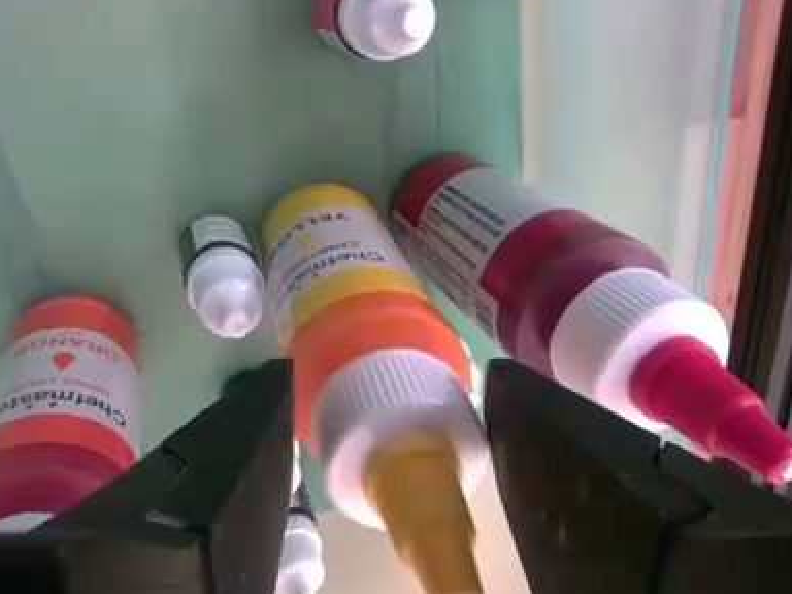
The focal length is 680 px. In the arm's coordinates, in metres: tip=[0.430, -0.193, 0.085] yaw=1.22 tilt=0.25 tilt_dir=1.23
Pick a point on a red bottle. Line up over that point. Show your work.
Red bottle: at (557, 283)
Going straight down, the gripper lands at: (408, 397)
Gap right in the image ≈ 0.033 m
Gap up in the image ≈ 0.013 m
Image right, in the arm's axes = (cos(yaw), sin(yaw)) = (cos(1.22), sin(1.22)) = (0.344, 0.939)
Image up, in the arm's axes = (-sin(yaw), cos(yaw)) = (-0.939, 0.344)
Move = gap right × image right + gap up × image up = 0.033 × (0.344, 0.939) + 0.013 × (-0.939, 0.344) = (-0.001, 0.035) m
New position = tip + move = (0.430, -0.193) + (-0.001, 0.035) = (0.429, -0.158) m
Length of the move = √((-0.001)² + 0.035²) = 0.035 m
Lined up to begin with (within 0.02 m)? 0.035 ≥ 0.02, so no
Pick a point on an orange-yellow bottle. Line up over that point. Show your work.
Orange-yellow bottle: at (388, 421)
Going straight down, the gripper lands at: (408, 397)
Gap right in the image ≈ -0.007 m
Gap up in the image ≈ 0.006 m (measured parallel to the ground, though from here the point appears below the landing spot)
Image right, in the arm's axes = (cos(yaw), sin(yaw)) = (cos(1.22), sin(1.22)) = (0.344, 0.939)
Image up, in the arm's axes = (-sin(yaw), cos(yaw)) = (-0.939, 0.344)
Move = gap right × image right + gap up × image up = -0.007 × (0.344, 0.939) + 0.006 × (-0.939, 0.344) = (-0.008, -0.005) m
New position = tip + move = (0.430, -0.193) + (-0.008, -0.005) = (0.422, -0.198) m
Length of the move = √((-0.008)² + (-0.005)²) = 0.009 m
Lined up to begin with (within 0.02 m)? 0.009 < 0.02, so yes
